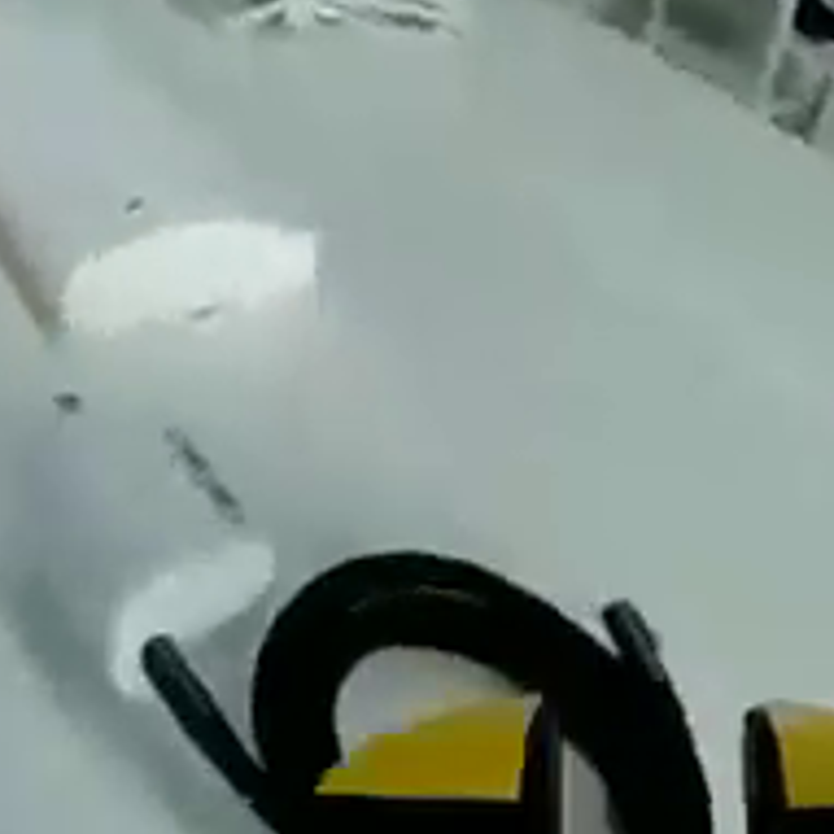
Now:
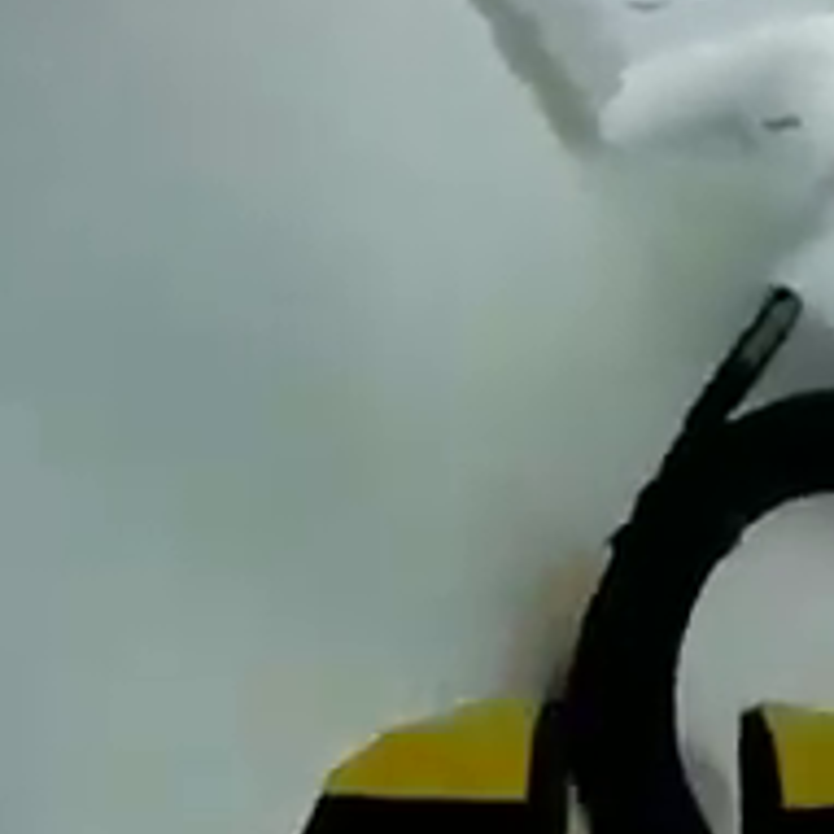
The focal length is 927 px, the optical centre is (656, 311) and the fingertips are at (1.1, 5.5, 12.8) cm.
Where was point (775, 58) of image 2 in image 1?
[186, 256]
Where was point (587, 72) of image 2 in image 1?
[49, 278]
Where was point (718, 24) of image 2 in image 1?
[136, 231]
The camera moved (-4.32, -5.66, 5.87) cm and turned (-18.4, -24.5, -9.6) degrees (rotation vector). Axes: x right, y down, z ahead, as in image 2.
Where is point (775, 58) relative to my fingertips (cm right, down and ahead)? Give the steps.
Same point in image 1: (186, 256)
Lens distortion: significant, but it mostly cancels in the depth
Without the rotation = (186, 256) rotated by (18.4, 24.5, 9.6) degrees = (640, -84)
Disparity in y = -84 - 58 = -142 px
Pixels from centre = -84 - 311 = -395 px
Depth = (focal length × move down - pixels from centre × move ahead) / disparity = (927 × (-5.66) - (-395) × 5.87) / (-142) = (-5246.82 - (-2318.65)) / (-142) = -2928.17 / (-142) = 20.6 cm
Right of the camera ≈ 2.7 cm
Down from the camera ≈ -5.8 cm
Offset = (right, down, depth) - fingertips = (2.7, -5.8, 20.6) - (1.1, 5.5, 12.8) = (1.6, -11.3, 7.8) cm
Is that point where the fingertips would close? no
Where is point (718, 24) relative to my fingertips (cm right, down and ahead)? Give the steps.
Same point in image 1: (136, 231)
Lens distortion: significant, but it mostly cancels in the depth
Without the rotation = (136, 231) rotated by (18.4, 24.5, 9.6) degrees = (600, -113)
Disparity in y = -113 - 24 = -137 px
Pixels from centre = -113 - 311 = -424 px
Depth = (focal length × move down - pixels from centre × move ahead) / disparity = (927 × (-5.66) - (-424) × 5.87) / (-137) = (-5246.82 - (-2488.88)) / (-137) = -2757.94 / (-137) = 20.1 cm
Right of the camera ≈ 1.4 cm
Down from the camera ≈ -6.5 cm
Offset = (right, down, depth) - fingertips = (1.4, -6.5, 20.1) - (1.1, 5.5, 12.8) = (0.3, -12.0, 7.3) cm
Is that point where the fingertips would close? no
